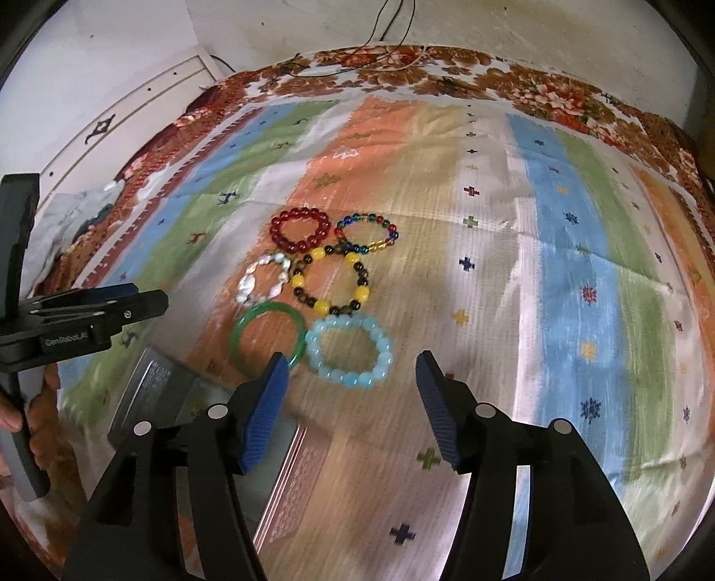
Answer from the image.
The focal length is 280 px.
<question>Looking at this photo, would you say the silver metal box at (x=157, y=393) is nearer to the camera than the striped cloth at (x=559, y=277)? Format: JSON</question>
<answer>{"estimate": true}</answer>
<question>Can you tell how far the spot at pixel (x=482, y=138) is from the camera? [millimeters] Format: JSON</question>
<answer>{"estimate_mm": 369}</answer>
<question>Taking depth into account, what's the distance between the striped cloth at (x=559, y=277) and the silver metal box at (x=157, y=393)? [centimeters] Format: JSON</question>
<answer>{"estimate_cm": 37.7}</answer>
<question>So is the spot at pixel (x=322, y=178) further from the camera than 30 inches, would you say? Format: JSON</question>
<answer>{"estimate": false}</answer>
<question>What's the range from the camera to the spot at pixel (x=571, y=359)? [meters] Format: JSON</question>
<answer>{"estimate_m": 0.179}</answer>
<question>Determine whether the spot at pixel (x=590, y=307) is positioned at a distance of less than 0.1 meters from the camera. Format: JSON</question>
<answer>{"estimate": false}</answer>
